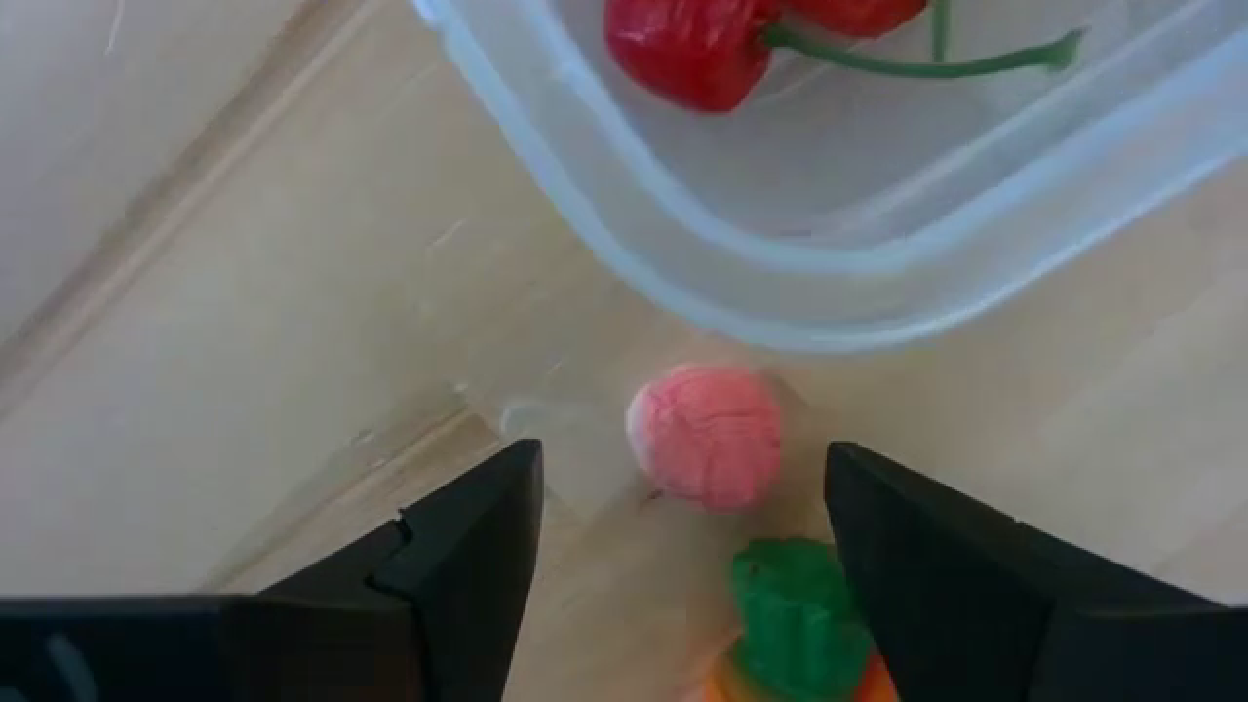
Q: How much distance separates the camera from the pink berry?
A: About 11.5 cm.
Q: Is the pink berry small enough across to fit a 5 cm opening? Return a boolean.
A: True
